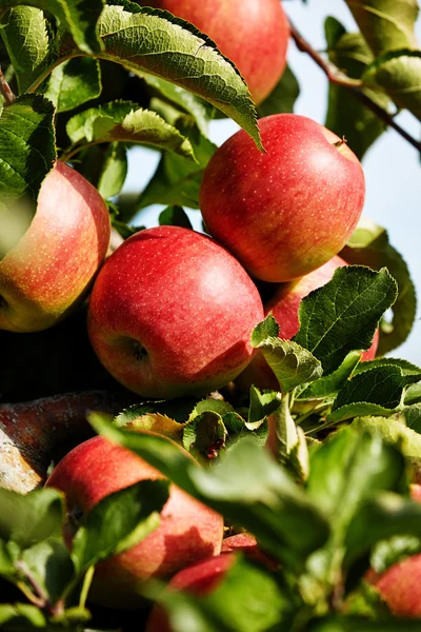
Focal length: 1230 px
Q: Along its longest axis, how long is the green leaf at (238, 491)?
[a] 81 mm
[b] 172 mm
A: a
Q: Determine the physical width of the red apple at (173, 313).
[a] 81 mm
[b] 40 mm
A: a
Q: How about the apple at (160, 545), does it exceed 27 mm across?
[a] No
[b] Yes
A: b
Q: How far away from the viewer does the apple at (160, 545) sit?
[a] 480 mm
[b] 994 mm
[c] 232 mm
A: a
